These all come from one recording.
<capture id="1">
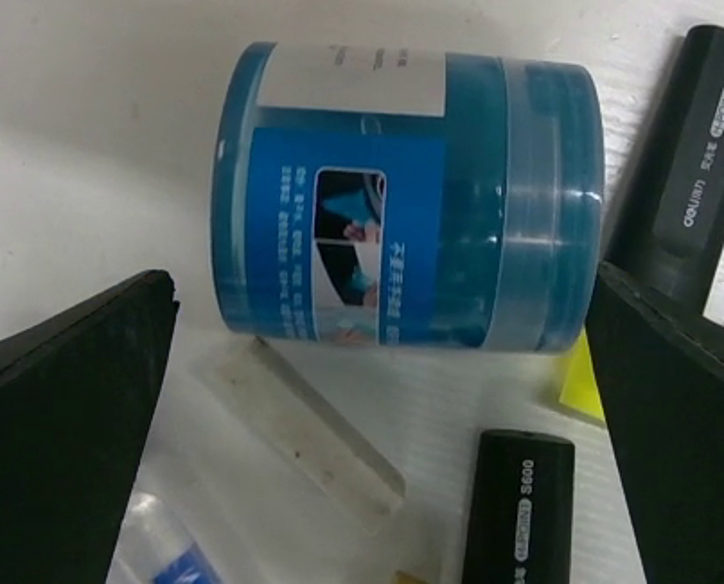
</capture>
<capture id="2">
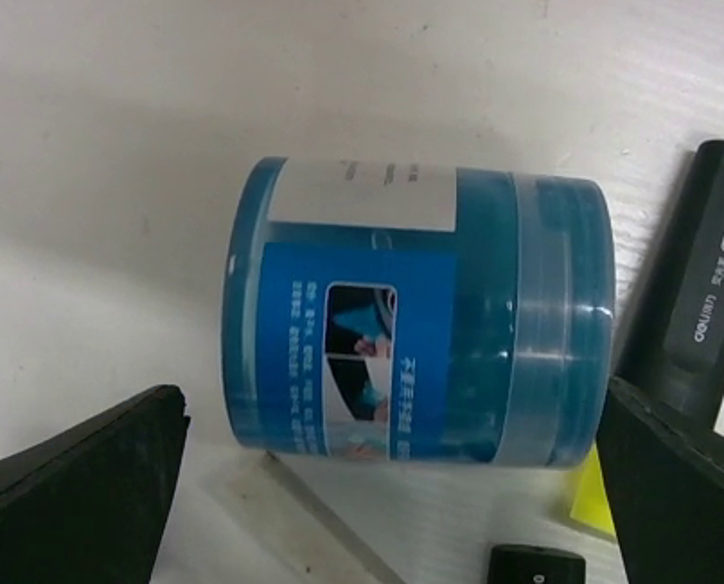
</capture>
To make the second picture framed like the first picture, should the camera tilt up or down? Down
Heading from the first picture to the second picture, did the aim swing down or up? Up
